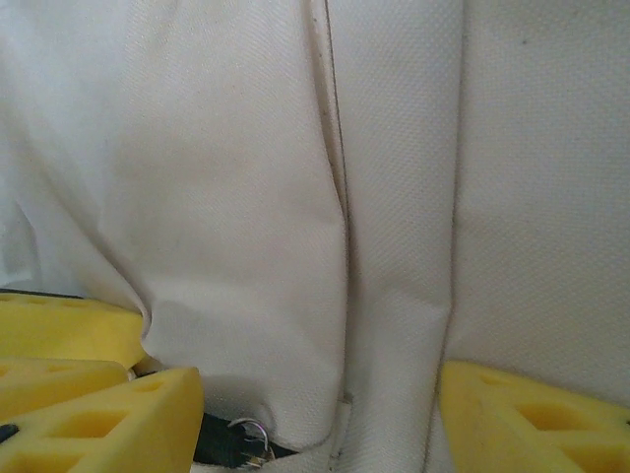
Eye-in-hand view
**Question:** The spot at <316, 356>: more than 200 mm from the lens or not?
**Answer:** no

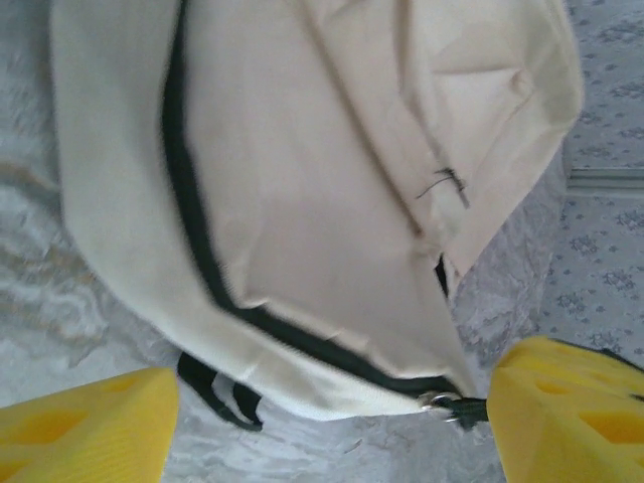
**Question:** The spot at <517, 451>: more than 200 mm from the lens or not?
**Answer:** no

